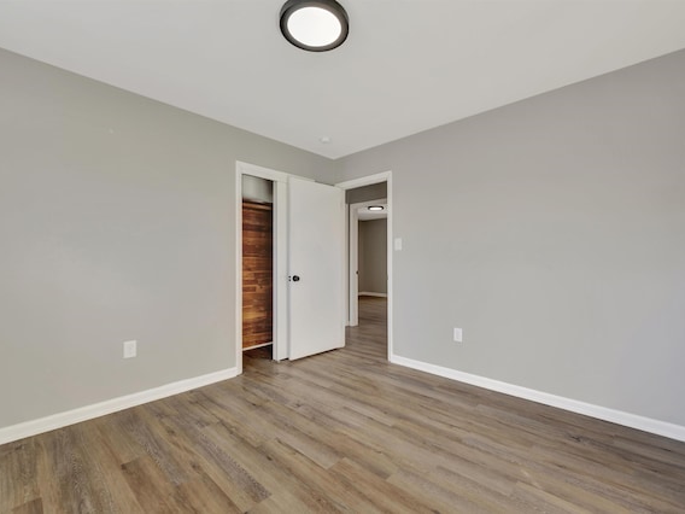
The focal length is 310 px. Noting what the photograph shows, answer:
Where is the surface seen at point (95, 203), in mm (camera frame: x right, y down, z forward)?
(-1800, -394, 2365)

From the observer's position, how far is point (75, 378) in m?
2.27

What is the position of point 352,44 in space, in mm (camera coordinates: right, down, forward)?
(67, -1300, 1918)

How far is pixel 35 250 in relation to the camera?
214cm

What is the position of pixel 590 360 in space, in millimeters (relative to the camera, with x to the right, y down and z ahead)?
(1792, 743, 2212)

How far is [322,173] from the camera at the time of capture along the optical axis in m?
4.01

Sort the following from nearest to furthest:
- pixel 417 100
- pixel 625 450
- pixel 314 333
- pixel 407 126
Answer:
1. pixel 625 450
2. pixel 417 100
3. pixel 407 126
4. pixel 314 333

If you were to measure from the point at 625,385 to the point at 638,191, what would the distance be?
131 cm

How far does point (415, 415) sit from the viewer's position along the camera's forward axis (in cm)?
227

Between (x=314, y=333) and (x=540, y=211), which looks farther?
(x=314, y=333)

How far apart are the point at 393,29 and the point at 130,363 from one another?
298cm

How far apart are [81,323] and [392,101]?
291cm

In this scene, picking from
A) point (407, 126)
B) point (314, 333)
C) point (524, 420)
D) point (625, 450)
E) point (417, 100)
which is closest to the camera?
point (625, 450)

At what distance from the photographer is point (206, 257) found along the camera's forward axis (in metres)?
2.94

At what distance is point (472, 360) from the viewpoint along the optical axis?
283 cm

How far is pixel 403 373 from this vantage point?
3119mm

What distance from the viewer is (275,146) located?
348 cm

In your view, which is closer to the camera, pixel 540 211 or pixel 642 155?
pixel 642 155

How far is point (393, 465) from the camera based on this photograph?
1730 millimetres

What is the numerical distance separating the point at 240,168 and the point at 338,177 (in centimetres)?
135

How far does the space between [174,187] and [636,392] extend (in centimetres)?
378

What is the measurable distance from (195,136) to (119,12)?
46.0 inches
